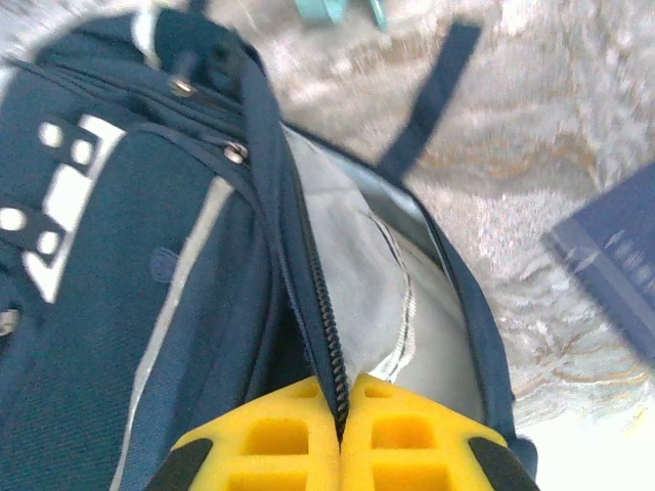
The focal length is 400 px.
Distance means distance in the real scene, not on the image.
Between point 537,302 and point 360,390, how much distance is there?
8.75 inches

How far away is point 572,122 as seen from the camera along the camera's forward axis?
280mm

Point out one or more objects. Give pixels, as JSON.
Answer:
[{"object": "backpack", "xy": [155, 308]}]

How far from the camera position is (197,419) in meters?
0.19

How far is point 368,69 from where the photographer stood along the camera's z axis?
318 millimetres

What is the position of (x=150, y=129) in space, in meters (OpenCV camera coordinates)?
(-0.111, -0.074, 0.254)

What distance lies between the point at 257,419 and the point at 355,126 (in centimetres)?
27.1

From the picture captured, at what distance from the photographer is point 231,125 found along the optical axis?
0.25 metres

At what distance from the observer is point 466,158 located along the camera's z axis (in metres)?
0.29

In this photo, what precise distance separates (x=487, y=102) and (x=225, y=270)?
0.22 metres

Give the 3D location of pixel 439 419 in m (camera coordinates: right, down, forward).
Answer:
(0.020, 0.030, 0.068)

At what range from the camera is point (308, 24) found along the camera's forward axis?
13.27 inches

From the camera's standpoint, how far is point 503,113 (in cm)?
29.1

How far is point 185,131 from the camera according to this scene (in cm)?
25.3

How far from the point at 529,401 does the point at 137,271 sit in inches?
9.82

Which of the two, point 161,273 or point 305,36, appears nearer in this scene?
point 161,273

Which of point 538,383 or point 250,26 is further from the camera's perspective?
point 250,26
